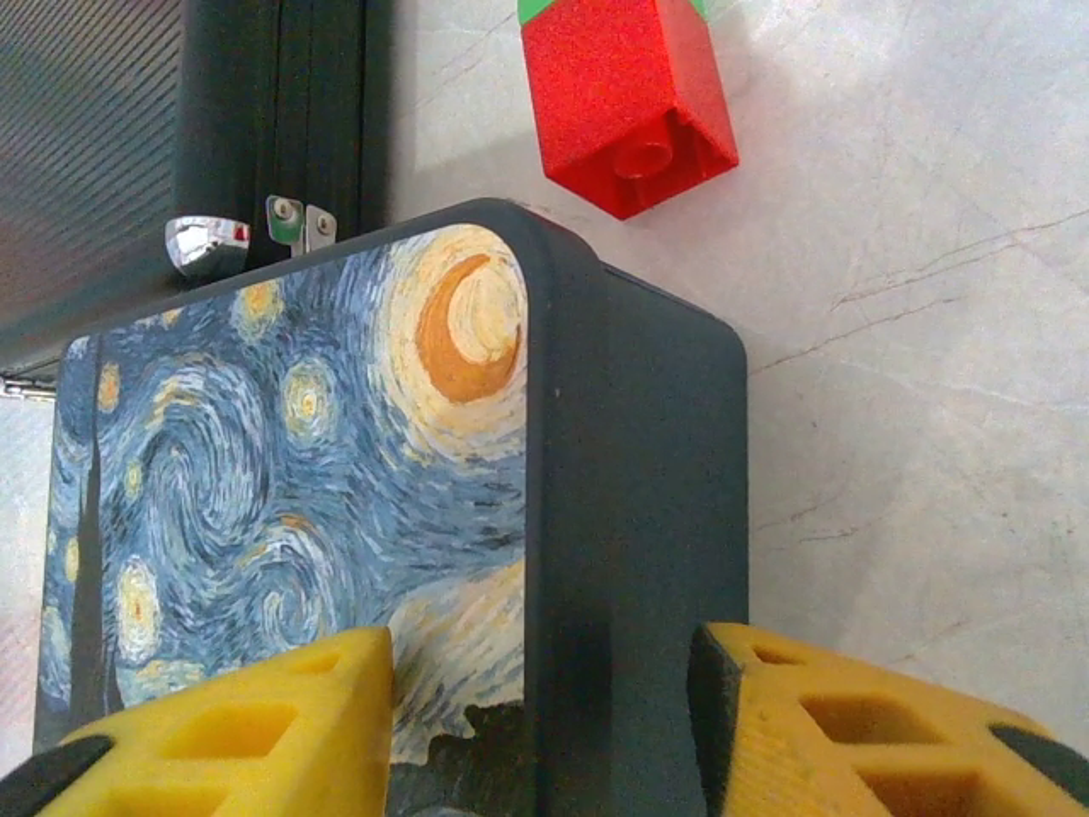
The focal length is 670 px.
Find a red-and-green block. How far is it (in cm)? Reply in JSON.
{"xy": [633, 102], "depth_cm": 13.0}
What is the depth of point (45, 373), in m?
0.29
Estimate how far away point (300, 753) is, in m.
0.06
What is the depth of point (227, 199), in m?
0.17
